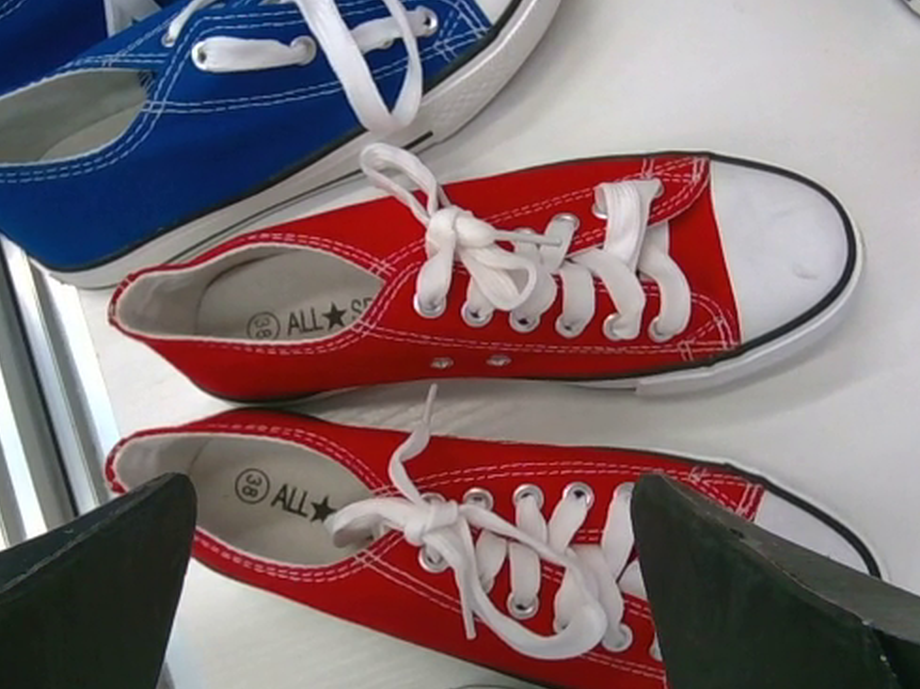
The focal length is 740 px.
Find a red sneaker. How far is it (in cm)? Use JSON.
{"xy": [668, 270], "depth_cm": 23.8}
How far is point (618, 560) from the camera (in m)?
0.229
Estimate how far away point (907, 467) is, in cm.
27.0
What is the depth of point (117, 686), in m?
0.113
